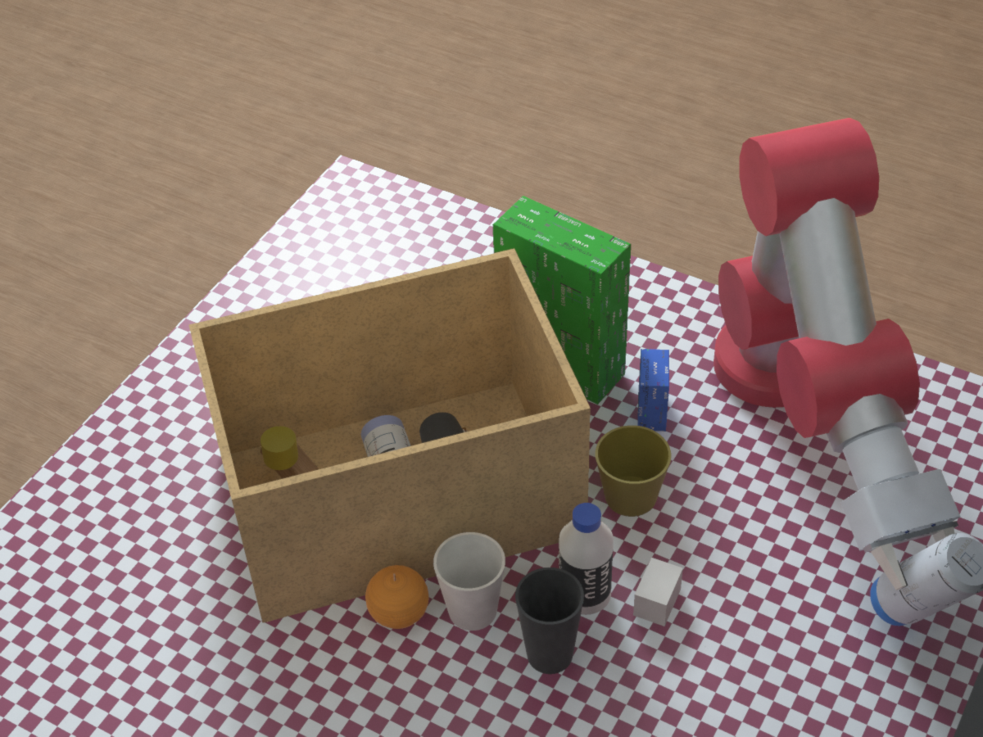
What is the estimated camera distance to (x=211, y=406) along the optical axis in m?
1.626

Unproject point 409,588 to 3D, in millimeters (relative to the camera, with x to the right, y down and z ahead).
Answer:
(-88, 236, 1653)

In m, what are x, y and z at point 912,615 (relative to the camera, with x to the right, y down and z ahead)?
(0.439, 0.257, 1.603)

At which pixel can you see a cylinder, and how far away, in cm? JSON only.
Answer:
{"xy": [279, 448], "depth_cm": 173.7}

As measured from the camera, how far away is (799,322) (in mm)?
1664

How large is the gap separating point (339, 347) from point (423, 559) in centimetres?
27.1

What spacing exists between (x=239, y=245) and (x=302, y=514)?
202.4 centimetres

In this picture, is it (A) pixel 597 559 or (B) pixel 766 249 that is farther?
(B) pixel 766 249

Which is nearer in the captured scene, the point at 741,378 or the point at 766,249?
the point at 766,249

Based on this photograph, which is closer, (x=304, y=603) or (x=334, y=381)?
(x=304, y=603)

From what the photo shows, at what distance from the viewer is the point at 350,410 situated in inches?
73.79

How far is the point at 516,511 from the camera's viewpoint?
169.6cm

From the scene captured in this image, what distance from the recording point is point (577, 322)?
1.823 m

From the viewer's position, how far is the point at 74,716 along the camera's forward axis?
1627 mm

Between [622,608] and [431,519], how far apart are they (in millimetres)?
236

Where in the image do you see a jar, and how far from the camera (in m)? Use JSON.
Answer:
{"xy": [931, 581], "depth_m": 1.542}

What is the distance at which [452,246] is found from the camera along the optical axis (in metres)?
2.111

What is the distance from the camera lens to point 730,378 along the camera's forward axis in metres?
1.890

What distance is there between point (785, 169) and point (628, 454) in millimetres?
386
